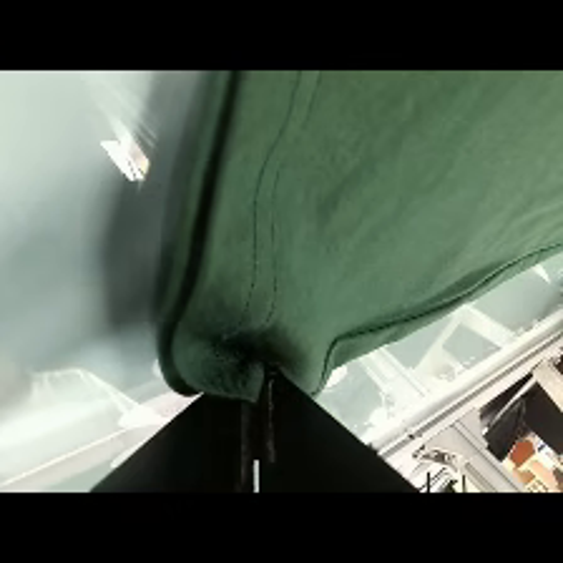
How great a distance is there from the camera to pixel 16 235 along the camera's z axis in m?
0.092

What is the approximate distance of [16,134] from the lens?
8.1 centimetres

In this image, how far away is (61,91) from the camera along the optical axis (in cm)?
8.0

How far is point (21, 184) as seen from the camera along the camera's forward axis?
87 mm

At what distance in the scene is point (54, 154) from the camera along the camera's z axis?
8.6cm
